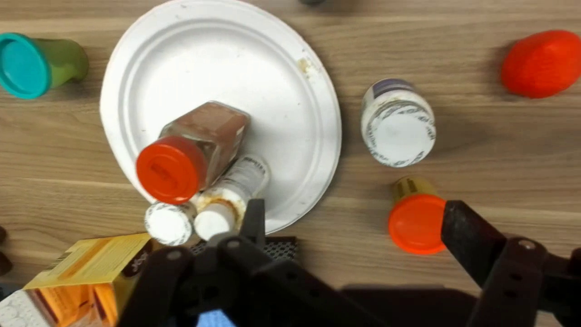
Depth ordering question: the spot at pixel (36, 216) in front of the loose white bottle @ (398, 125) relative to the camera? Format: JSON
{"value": false}

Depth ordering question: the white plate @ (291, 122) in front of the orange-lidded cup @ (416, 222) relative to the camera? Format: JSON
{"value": false}

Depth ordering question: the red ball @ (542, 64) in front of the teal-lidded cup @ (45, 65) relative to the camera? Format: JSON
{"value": true}

